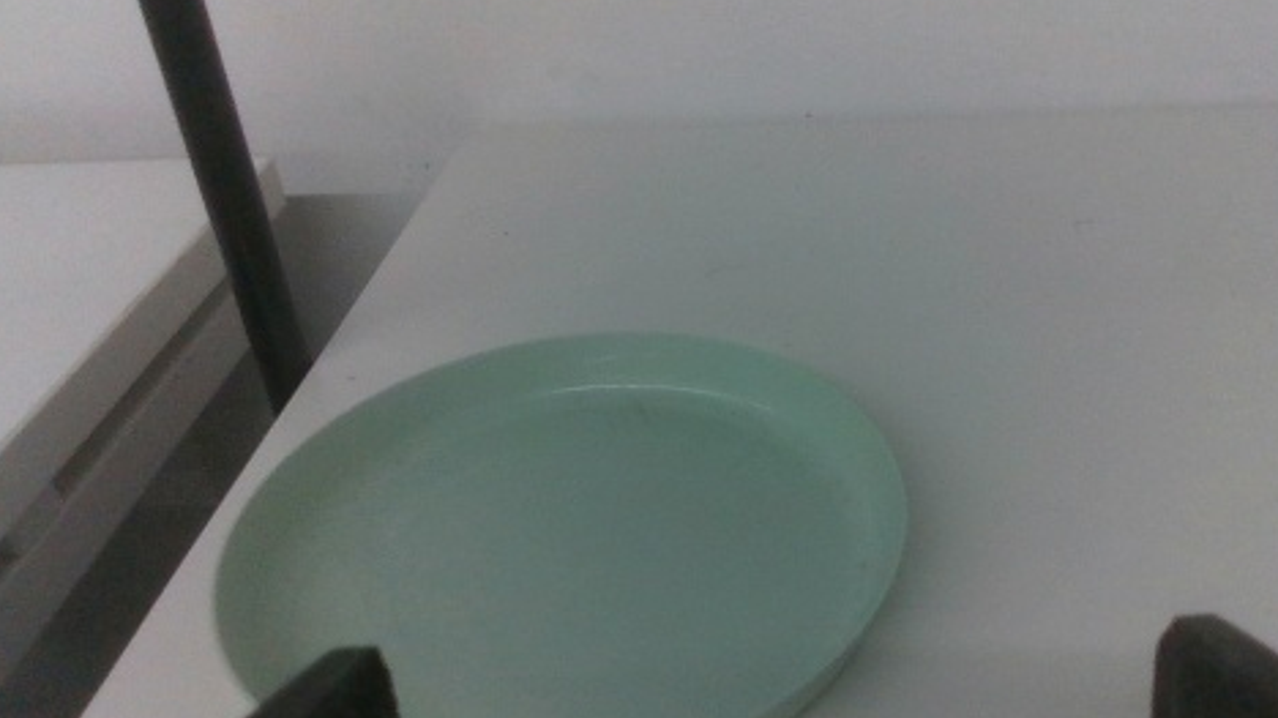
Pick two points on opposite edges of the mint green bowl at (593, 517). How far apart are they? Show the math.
True size ≈ 18.3 cm
Edges: (219, 571), (894, 571)
Size in the image = 894 - 219 = 675 px
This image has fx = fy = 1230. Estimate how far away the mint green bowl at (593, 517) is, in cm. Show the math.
Depth = focal length · true size / size in the image = 1230 · 18.3 / 675 = 33.3 cm
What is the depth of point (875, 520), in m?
0.35
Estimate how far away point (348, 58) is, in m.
0.61
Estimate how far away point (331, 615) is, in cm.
33.6
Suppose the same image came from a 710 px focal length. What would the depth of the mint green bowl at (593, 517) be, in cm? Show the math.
Depth = focal length · true size / size in the image = 710 · 18.3 / 675 = 19.2 cm
